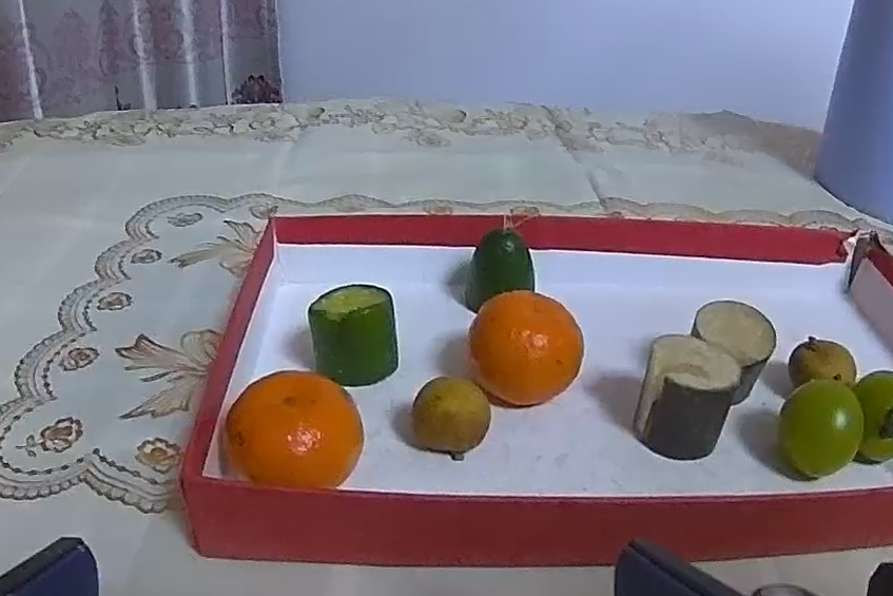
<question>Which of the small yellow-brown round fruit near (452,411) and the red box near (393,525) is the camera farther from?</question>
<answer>the small yellow-brown round fruit</answer>
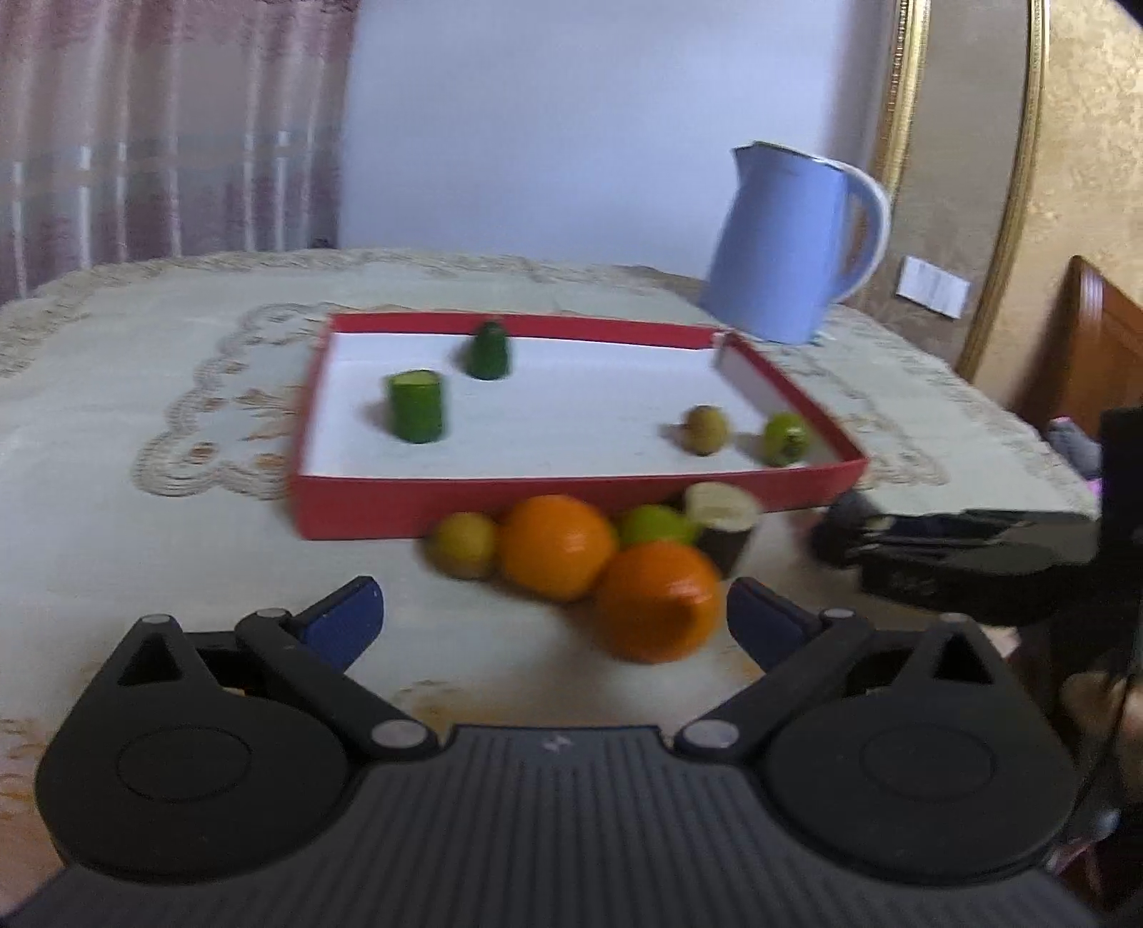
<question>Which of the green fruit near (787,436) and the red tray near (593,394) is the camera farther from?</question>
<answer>the red tray</answer>
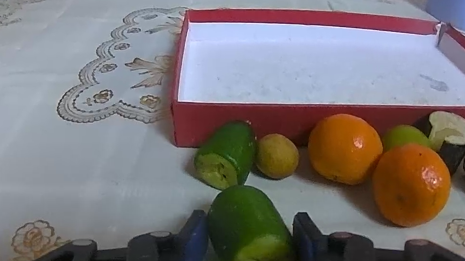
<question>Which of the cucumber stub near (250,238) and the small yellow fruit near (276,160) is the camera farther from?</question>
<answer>the small yellow fruit</answer>
